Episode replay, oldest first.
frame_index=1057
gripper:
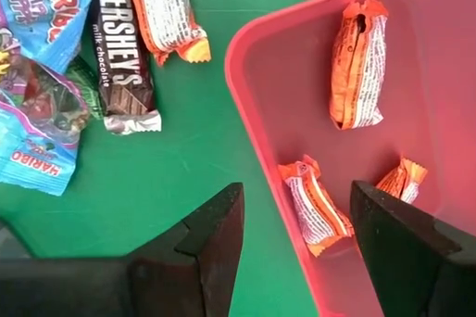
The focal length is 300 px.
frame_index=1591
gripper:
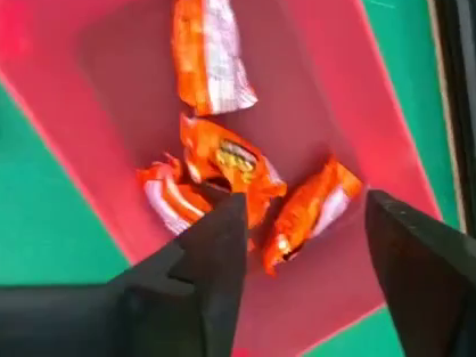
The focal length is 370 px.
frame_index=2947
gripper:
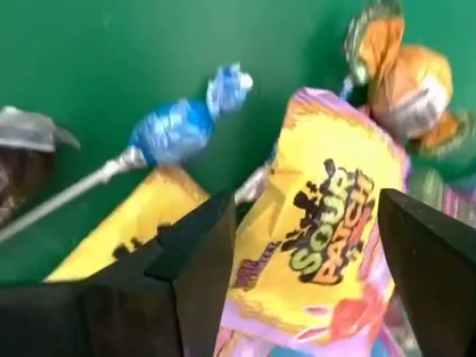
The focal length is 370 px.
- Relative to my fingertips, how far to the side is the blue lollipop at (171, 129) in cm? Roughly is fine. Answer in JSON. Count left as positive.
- {"left_cm": 4}
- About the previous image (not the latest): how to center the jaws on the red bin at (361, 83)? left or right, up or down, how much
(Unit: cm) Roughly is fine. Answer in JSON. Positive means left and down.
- {"left_cm": -3, "down_cm": -3}
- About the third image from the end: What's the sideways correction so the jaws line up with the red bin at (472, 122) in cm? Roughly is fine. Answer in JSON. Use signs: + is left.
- {"left_cm": -11}
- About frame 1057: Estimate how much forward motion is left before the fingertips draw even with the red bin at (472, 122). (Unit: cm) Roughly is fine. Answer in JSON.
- {"estimate_cm": 8}
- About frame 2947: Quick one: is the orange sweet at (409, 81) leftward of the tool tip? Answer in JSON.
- {"estimate": false}
